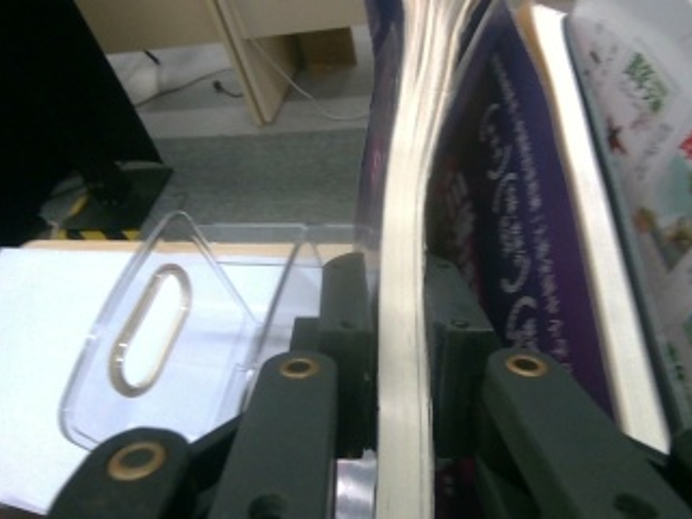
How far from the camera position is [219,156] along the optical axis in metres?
1.664

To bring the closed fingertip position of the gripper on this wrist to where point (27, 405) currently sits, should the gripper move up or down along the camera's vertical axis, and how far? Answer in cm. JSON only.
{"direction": "down", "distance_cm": 11.7}

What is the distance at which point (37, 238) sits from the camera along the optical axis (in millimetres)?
1457

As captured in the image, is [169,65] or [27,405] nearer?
[27,405]

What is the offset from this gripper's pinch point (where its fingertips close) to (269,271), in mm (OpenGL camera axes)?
(-78, -4, -313)

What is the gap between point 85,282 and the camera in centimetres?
47.2

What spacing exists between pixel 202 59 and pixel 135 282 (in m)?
2.178

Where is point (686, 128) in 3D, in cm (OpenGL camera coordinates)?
(7.9, 3.0, -10.9)

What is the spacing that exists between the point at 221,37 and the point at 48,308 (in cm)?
127.4

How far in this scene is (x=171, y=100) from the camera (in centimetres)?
199.2

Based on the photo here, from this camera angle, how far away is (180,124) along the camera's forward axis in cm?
186.0

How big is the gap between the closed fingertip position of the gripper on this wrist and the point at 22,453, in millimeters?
391

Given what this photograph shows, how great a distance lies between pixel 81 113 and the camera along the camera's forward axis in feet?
4.358

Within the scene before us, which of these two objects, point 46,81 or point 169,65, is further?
point 169,65

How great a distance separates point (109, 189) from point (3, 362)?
1.217m

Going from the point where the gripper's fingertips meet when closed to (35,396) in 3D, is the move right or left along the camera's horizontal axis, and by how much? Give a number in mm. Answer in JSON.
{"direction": "left", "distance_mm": 273}

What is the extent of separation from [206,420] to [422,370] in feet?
1.033

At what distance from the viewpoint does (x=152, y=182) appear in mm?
1597

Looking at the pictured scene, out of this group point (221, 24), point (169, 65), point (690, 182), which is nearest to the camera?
point (690, 182)

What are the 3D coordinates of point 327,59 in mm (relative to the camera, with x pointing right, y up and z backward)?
(-72, 783, -1837)

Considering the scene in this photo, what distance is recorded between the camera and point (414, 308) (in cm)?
8.1

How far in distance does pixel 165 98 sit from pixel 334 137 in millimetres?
898

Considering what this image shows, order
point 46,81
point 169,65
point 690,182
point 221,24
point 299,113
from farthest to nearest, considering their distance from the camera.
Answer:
point 169,65 → point 299,113 → point 221,24 → point 46,81 → point 690,182

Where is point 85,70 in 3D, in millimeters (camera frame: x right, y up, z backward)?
(-691, 502, -1235)

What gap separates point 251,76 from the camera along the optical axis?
159.6cm

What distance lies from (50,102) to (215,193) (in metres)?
0.513

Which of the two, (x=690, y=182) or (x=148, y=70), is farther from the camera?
(x=148, y=70)
